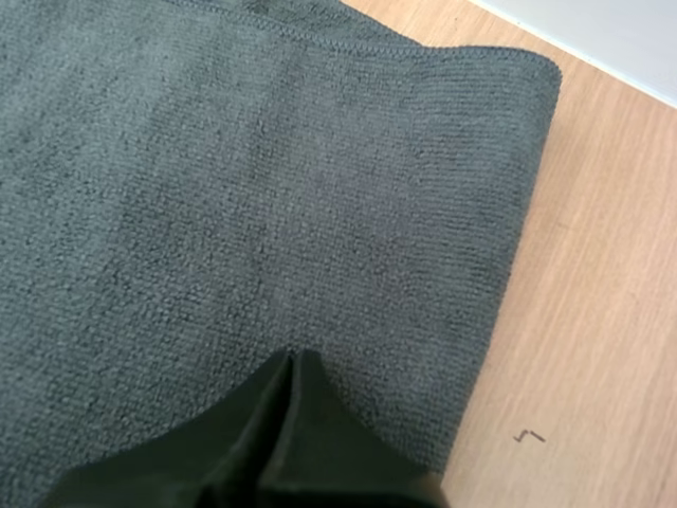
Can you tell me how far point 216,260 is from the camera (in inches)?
4.96

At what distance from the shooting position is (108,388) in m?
0.112

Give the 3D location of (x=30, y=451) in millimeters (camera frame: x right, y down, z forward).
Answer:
(-81, 51, 107)

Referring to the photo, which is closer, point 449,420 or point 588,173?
point 449,420

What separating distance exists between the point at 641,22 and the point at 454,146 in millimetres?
90

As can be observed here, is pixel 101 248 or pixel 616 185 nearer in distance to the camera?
pixel 101 248

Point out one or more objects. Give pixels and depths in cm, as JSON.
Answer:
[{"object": "towel", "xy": [263, 192], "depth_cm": 13.7}]

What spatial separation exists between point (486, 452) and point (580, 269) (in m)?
0.070

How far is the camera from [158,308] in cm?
11.9

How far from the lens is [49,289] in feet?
0.390

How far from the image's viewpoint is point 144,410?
11.1 centimetres

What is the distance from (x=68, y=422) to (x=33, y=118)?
0.101 metres

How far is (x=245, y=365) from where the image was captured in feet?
0.382

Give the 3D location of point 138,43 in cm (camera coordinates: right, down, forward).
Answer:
(-7.6, -8.0, 15.3)

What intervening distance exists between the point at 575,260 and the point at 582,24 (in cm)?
9.7

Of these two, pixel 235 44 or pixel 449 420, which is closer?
pixel 449 420

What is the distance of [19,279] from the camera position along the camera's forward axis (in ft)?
0.391

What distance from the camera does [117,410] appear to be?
0.364ft
